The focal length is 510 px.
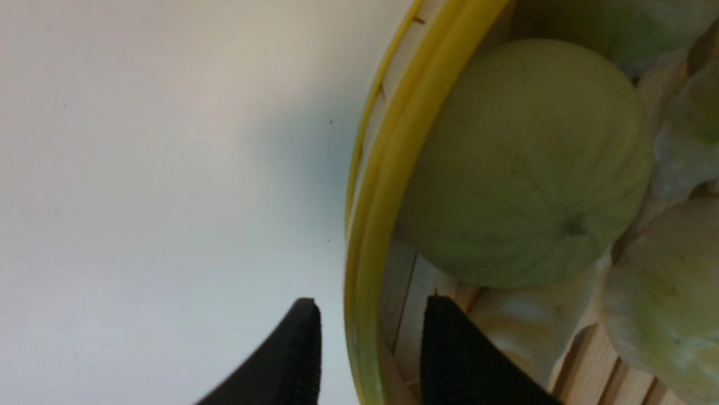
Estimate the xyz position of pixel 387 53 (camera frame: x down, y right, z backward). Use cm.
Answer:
(-4.2, 0.7, -13.7)

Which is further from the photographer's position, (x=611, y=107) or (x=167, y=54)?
(x=167, y=54)

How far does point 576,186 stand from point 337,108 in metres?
0.07

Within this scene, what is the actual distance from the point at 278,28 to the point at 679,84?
0.10 meters

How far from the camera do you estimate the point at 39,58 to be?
0.453 ft

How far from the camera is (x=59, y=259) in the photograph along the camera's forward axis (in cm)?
15.9

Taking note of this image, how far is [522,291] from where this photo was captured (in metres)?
0.12

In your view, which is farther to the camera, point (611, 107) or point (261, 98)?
point (261, 98)

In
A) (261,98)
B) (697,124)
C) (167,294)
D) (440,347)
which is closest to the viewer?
(440,347)

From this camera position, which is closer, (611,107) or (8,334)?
(611,107)

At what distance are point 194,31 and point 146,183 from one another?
0.05 m

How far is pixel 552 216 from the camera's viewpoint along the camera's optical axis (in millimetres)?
110

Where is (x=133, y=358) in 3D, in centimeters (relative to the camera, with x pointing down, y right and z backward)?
(5.1, -7.8, -17.4)

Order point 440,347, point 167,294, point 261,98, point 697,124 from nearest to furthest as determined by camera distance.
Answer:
point 440,347 → point 697,124 → point 261,98 → point 167,294

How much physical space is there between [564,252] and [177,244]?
11.2cm

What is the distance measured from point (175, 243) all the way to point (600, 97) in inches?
4.89

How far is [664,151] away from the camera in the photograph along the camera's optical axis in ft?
0.42

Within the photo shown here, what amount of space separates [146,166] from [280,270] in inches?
2.00

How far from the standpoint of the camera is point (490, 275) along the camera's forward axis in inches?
4.57

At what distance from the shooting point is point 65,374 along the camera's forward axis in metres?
0.18

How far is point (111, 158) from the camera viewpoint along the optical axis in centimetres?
14.8

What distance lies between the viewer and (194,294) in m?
0.17

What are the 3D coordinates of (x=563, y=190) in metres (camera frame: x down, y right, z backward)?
(-0.004, 0.043, -0.108)
